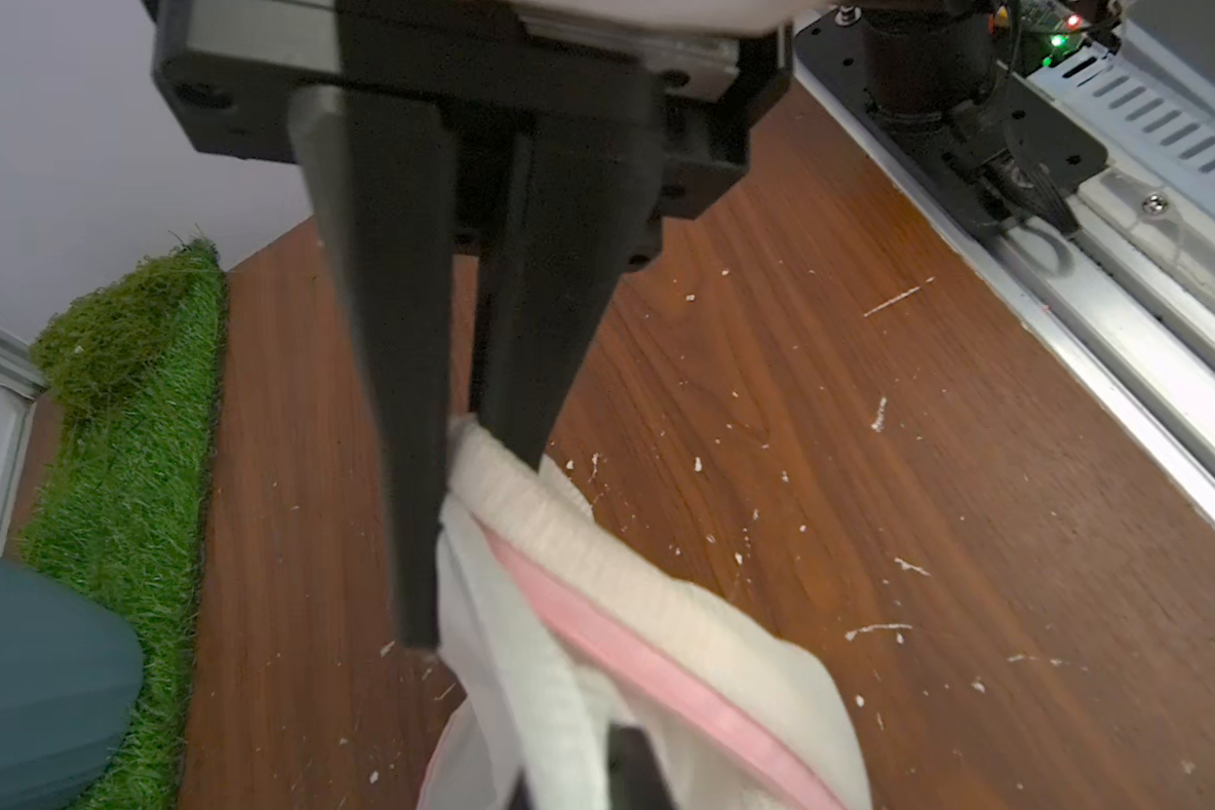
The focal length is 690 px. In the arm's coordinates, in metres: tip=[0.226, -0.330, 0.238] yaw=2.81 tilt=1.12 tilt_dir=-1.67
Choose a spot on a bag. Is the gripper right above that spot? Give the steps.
Bag: at (660, 642)
Going straight down, the gripper lands at: (581, 744)
Gap right in the picture ≈ 0.012 m
Gap up in the picture ≈ 0.012 m
Picture right, in the arm's axes = (cos(yaw), sin(yaw)) = (cos(2.81), sin(2.81)) = (-0.946, 0.326)
Picture up, in the arm's axes = (-sin(yaw), cos(yaw)) = (-0.326, -0.946)
Move = gap right · picture right + gap up · picture up = 0.012 · (-0.946, 0.326) + 0.012 · (-0.326, -0.946) = (-0.015, -0.007) m
New position = tip + move = (0.226, -0.330) + (-0.015, -0.007) = (0.211, -0.337) m
Length of the move = √((-0.015)² + (-0.007)²) = 0.017 m
Lined up (within 0.02 m)? 0.017 < 0.02, so yes
